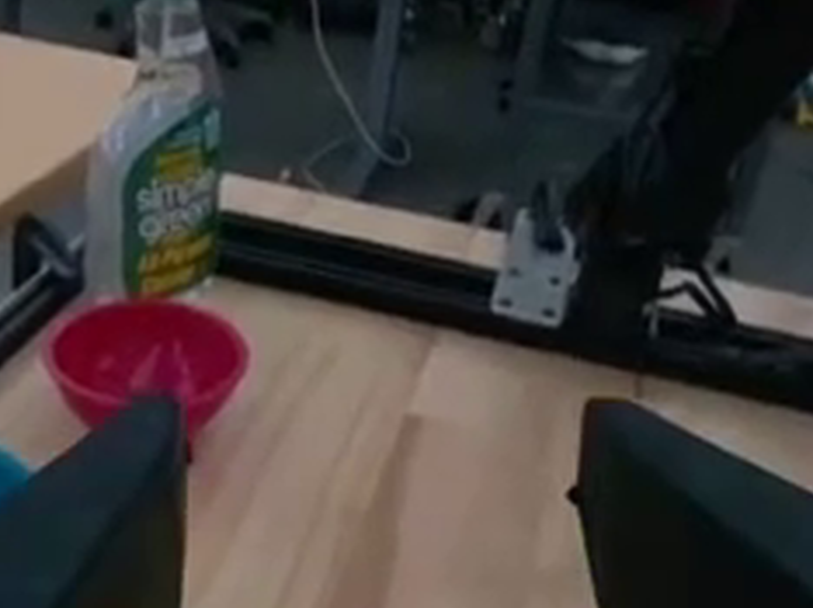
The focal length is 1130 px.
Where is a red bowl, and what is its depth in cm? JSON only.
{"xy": [133, 349], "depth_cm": 70.0}
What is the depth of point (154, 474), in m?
0.086
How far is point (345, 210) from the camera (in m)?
0.974
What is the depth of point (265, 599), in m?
0.563
